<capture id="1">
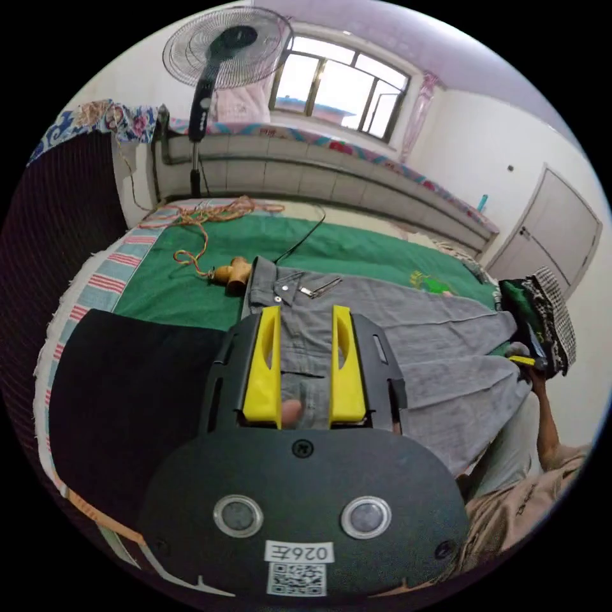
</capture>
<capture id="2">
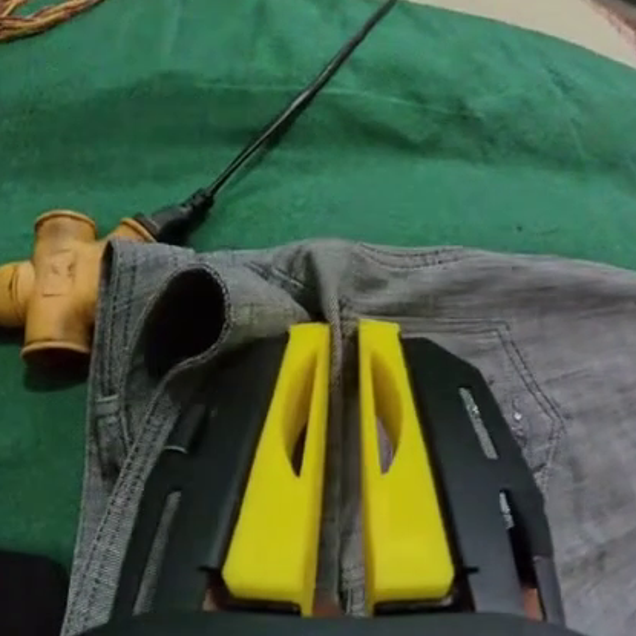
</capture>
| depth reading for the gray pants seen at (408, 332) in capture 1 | 41.9 cm. |
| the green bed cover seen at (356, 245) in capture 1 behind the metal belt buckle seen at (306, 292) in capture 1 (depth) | 22.5 cm. |
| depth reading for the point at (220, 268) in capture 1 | 40.2 cm. |
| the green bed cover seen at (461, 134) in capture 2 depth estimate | 38.6 cm. |
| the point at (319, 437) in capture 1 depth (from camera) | 4.9 cm. |
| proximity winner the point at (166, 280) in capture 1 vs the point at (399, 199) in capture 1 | The point at (166, 280) in capture 1. |
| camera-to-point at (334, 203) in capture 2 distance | 33.8 cm. |
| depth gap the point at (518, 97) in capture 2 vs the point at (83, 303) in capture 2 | 17.3 cm. |
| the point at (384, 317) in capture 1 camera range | 43.6 cm. |
